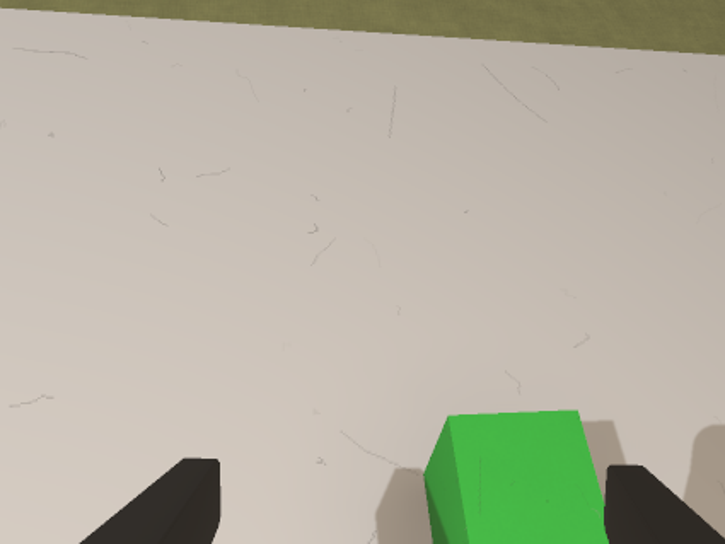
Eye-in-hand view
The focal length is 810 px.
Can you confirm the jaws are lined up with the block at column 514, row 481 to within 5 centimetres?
Yes.
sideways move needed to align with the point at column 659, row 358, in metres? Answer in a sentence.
Relative to the jaws, the side-to-side position of the point at column 659, row 358 is 0.070 metres to the right.
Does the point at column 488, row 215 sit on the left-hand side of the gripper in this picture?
No.
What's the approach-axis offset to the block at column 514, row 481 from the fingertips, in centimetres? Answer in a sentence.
The fingertips would come level with the block at column 514, row 481 after a forward move of 3.8 centimetres.
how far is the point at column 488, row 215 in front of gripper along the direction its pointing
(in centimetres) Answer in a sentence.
Counting only the direction the gripper points, the point at column 488, row 215 is ahead of the jaw tips by 13.7 centimetres.
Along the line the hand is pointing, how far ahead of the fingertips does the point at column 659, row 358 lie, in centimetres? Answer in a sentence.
Projected onto the approach axis, the distance from the fingertips to the point at column 659, row 358 comes to 10.5 centimetres.
